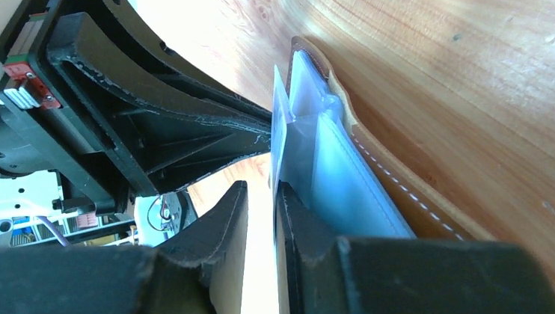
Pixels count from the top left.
(1) What depth does the camera see the surface at (518, 155) at? Report lengths in inches. No need to be exact.
Solution: 4
(2) Estimate how far the surface at (8, 91) lies from the surface at (527, 180) in the physical scene. Report lengths in inches. No need to be exact.
Solution: 6
(3) How far back from the lens is the surface at (333, 75)? Report lengths in inches. No need to be exact.
Solution: 6
(4) Any idea how far the surface at (518, 155) is from the surface at (386, 106)? Report lengths in inches. No need to be exact.
Solution: 2
(5) Find the distance between the surface at (386, 106) and the camera. Report lengths in inches. No need to be exact.
Solution: 5
(6) If I'm looking through this camera, how far away is the surface at (25, 179)? Report lengths in inches. No need to be exact.
Solution: 14
